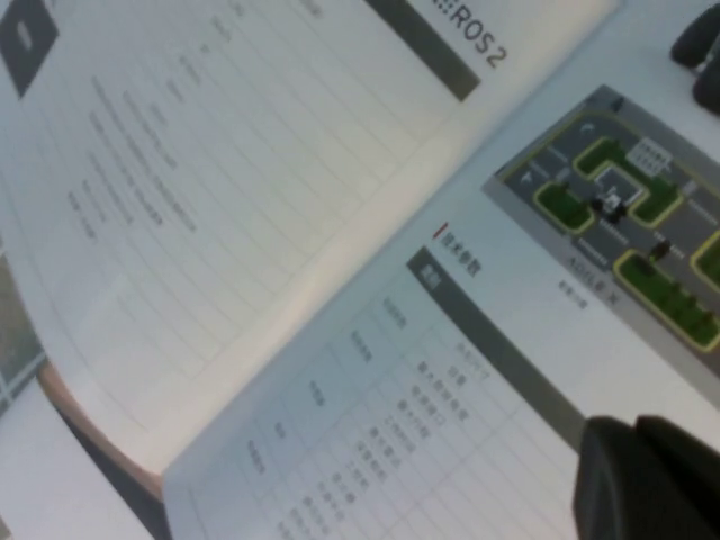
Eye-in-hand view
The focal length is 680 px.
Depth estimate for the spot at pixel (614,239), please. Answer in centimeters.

about 17.2 cm

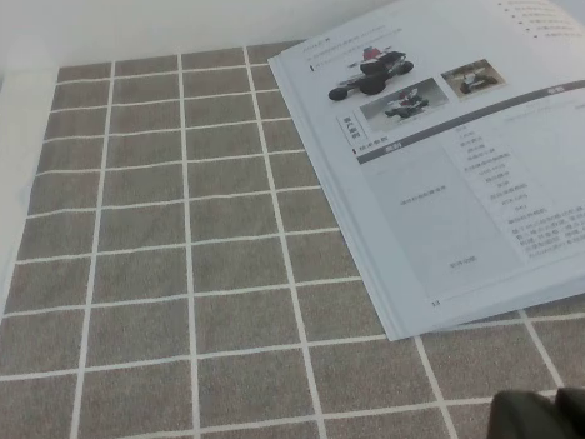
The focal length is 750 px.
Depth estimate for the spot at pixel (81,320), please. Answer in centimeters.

about 35.1 cm

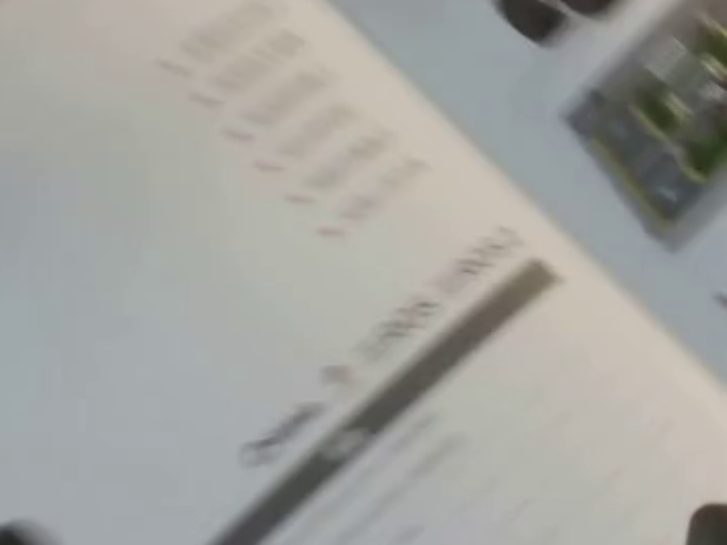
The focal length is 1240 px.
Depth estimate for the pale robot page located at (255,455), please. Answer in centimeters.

about 30.6 cm

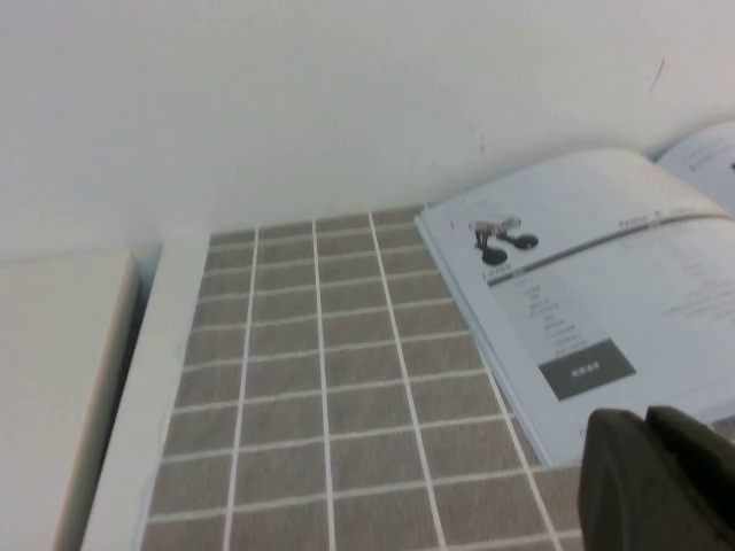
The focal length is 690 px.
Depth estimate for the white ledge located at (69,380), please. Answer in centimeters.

about 45.1 cm

